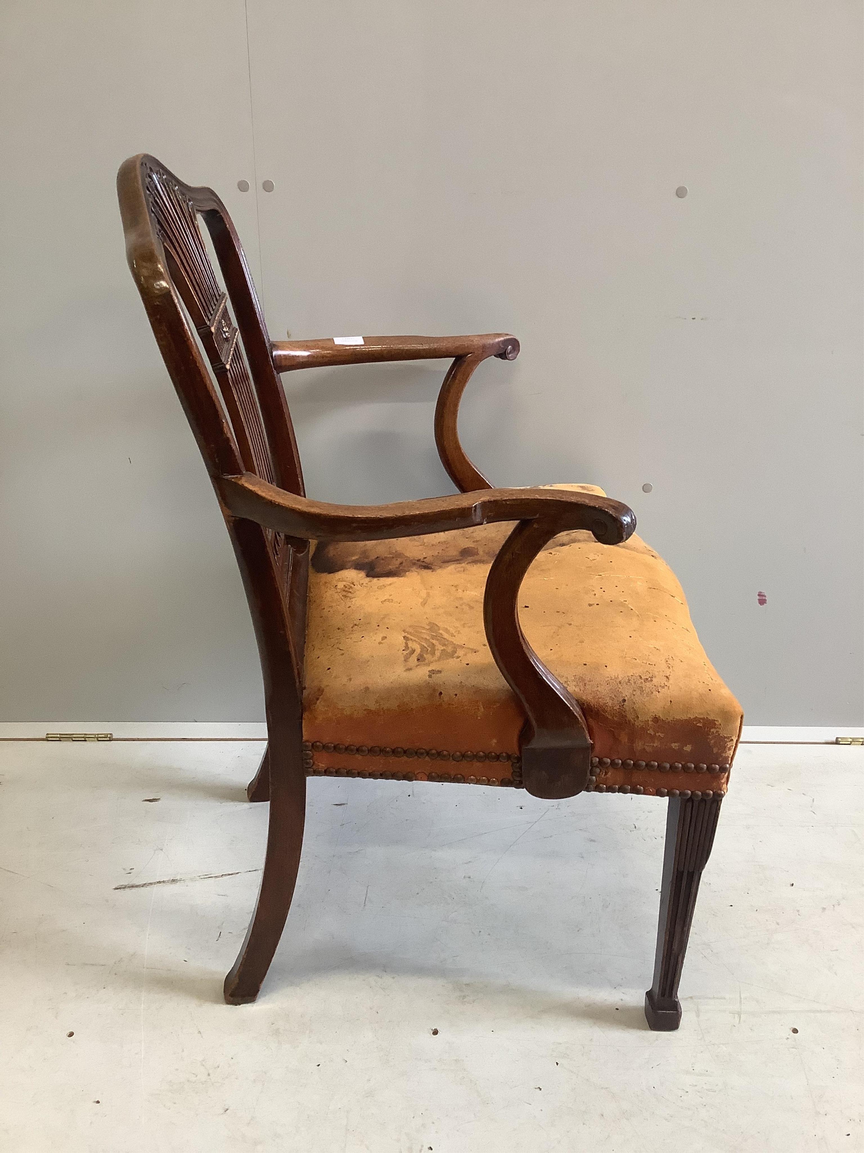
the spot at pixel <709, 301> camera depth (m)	1.7
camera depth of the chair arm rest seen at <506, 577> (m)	1.1
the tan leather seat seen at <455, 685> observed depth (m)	1.2
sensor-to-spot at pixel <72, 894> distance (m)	1.6
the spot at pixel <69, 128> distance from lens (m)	1.6
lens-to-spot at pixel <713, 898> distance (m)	1.6
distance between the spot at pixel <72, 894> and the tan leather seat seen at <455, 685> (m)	0.8
